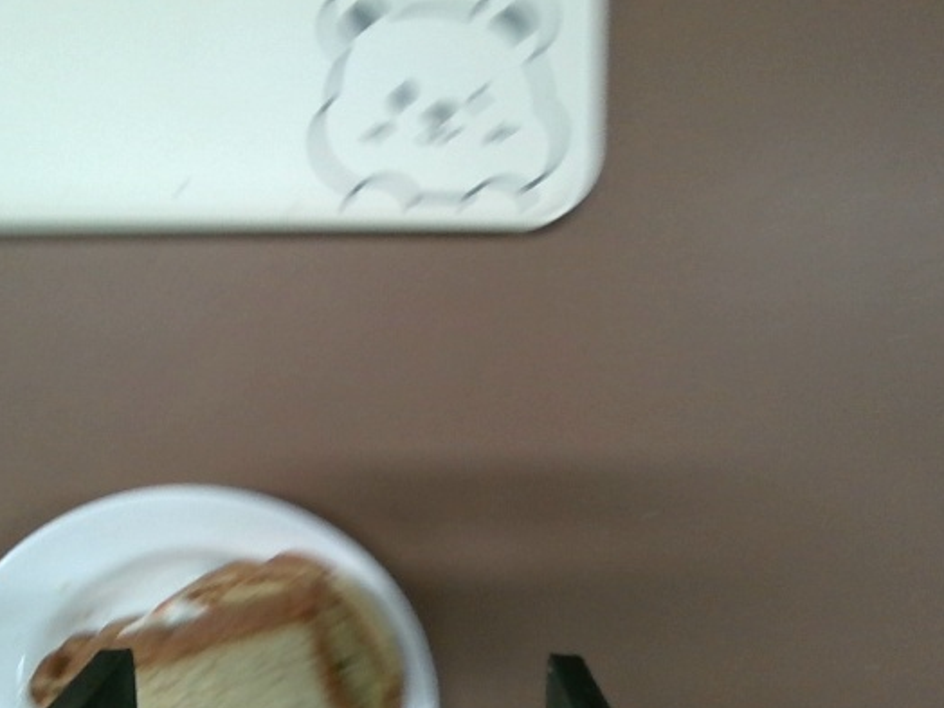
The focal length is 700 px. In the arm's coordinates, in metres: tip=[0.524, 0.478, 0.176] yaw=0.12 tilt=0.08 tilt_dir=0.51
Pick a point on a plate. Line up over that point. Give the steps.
Plate: pixel (119, 553)
Spot straight below the gripper: (342, 505)
Gap right in the picture ≈ -0.103 m
Gap up in the picture ≈ -0.016 m
Picture right, in the arm's axes = (cos(yaw), sin(yaw)) = (cos(0.12), sin(0.12)) = (0.993, 0.120)
Picture up, in the arm's axes = (-sin(yaw), cos(yaw)) = (-0.120, 0.993)
Move = gap right × picture right + gap up × picture up = -0.103 × (0.993, 0.120) + (-0.016) × (-0.120, 0.993) = (-0.100, -0.028) m
Target = tip + move = (0.524, 0.478) + (-0.100, -0.028) = (0.424, 0.450) m
Length of the move = √((-0.100)² + (-0.028)²) = 0.104 m
Lined up already (within 0.02 m)? 0.104 ≥ 0.02, so no
